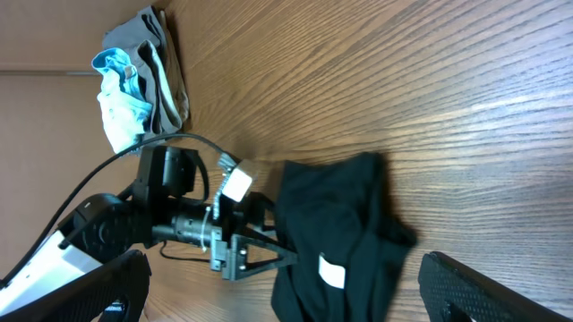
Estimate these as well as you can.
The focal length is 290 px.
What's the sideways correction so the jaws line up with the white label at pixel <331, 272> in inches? 2.2 to the right
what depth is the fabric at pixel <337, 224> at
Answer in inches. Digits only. 13.4
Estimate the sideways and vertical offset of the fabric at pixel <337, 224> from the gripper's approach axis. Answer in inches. 2.4 to the right / 5.4 down
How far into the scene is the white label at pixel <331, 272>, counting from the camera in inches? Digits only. 13.6
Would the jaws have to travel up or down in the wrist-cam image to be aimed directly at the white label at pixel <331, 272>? down
